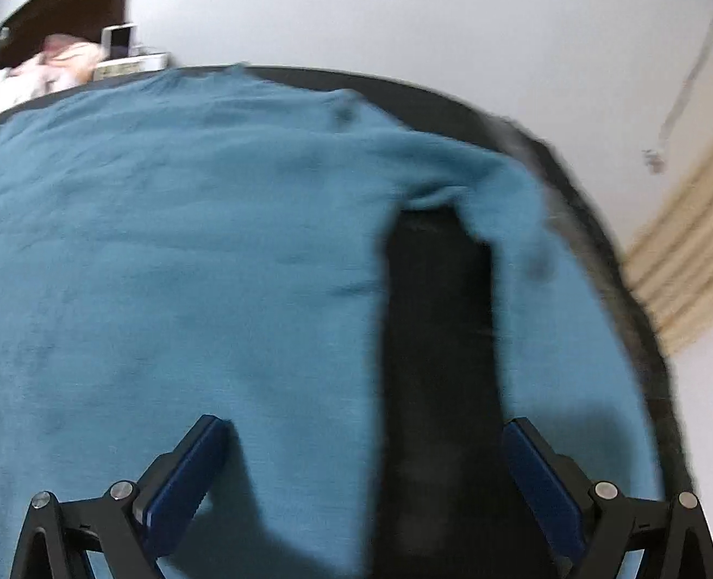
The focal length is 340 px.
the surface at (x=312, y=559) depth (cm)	8.7
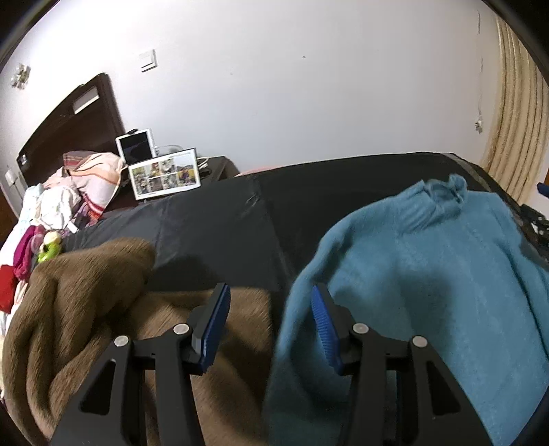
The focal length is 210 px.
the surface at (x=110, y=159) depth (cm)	69.8
